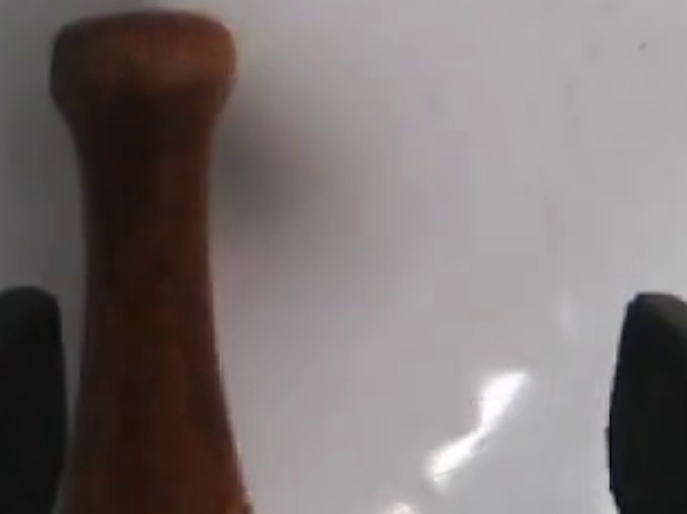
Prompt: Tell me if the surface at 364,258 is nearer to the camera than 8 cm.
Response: no

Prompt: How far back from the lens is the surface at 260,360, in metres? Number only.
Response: 0.172

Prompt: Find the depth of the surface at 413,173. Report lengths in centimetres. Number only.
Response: 17.1

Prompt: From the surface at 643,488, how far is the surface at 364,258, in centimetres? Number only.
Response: 7.3

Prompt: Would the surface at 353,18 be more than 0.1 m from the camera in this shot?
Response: yes

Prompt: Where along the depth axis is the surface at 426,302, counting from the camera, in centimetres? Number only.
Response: 17.4

